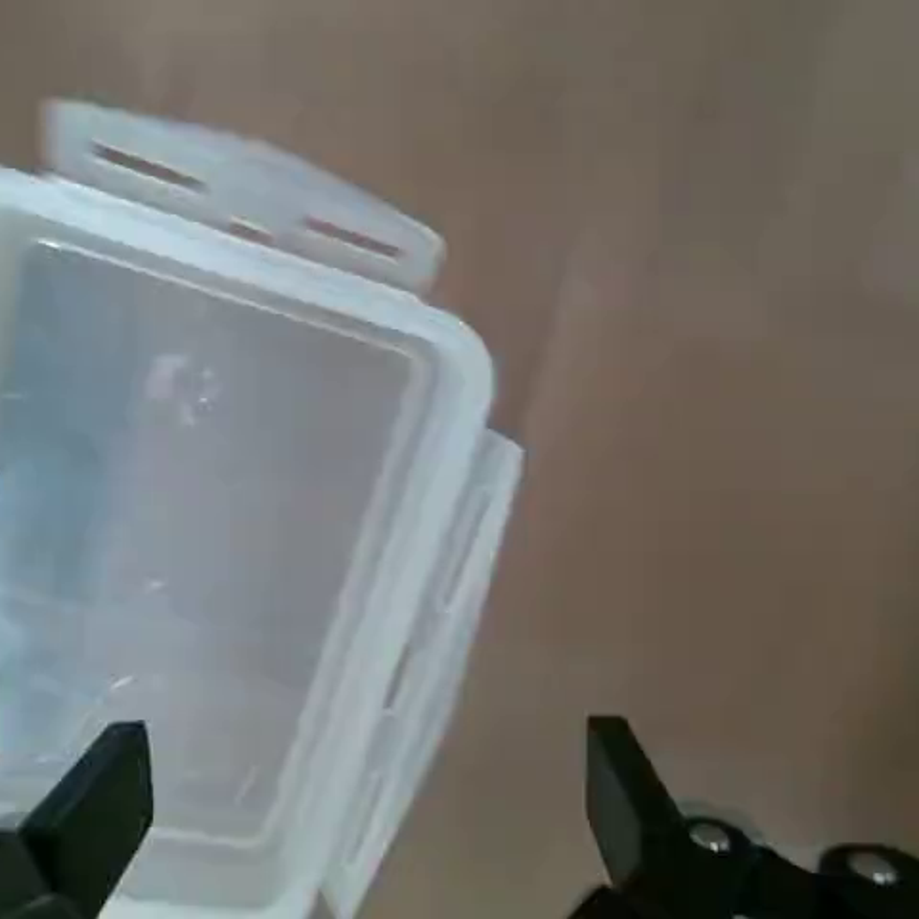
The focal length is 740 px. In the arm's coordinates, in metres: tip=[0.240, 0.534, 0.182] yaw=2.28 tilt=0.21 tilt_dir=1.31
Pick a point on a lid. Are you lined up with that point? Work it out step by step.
Lid: pixel (167, 556)
Going straight down, the gripper lands at: (347, 475)
Gap right in the image: about -0.078 m
Gap up in the image: about -0.029 m
Image right, in the arm's axes = (cos(yaw), sin(yaw)) = (cos(2.28), sin(2.28)) = (-0.651, 0.759)
Image up, in the arm's axes = (-sin(yaw), cos(yaw)) = (-0.759, -0.651)
Move = gap right * image right + gap up * image up = -0.078 * (-0.651, 0.759) + (-0.029) * (-0.759, -0.651) = (0.073, -0.040) m
Target = tip + move = (0.240, 0.534) + (0.073, -0.040) = (0.313, 0.494) m
Distance to move = sqrt(0.073^2 + (-0.040)^2) = 0.083 m
Lined up (within 0.02 m)? 0.083 >= 0.02, so no
